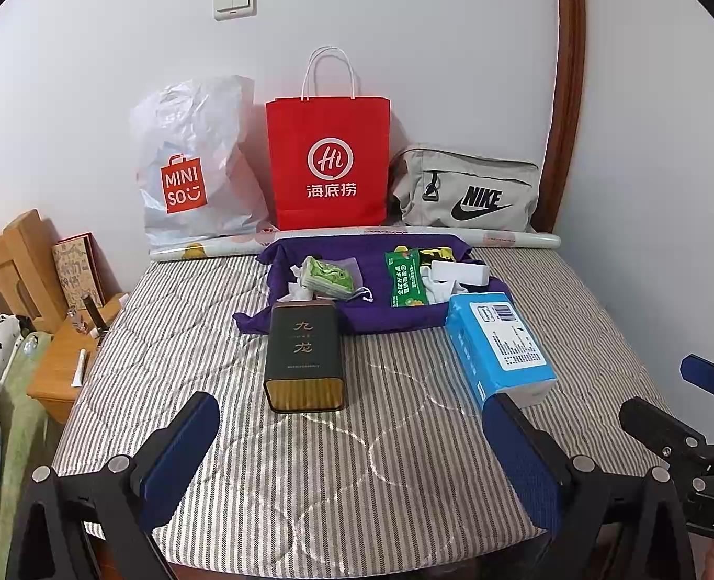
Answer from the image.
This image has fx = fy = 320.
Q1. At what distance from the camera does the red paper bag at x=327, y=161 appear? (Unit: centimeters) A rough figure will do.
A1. 58 cm

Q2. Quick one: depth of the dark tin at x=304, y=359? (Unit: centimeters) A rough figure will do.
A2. 32 cm

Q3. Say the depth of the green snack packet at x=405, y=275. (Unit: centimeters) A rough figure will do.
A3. 49 cm

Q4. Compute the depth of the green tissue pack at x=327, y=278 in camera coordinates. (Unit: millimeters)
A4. 453 mm

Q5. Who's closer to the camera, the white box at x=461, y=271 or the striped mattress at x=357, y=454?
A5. The striped mattress

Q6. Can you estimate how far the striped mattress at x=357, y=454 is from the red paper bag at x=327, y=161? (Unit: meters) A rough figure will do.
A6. 0.50 m

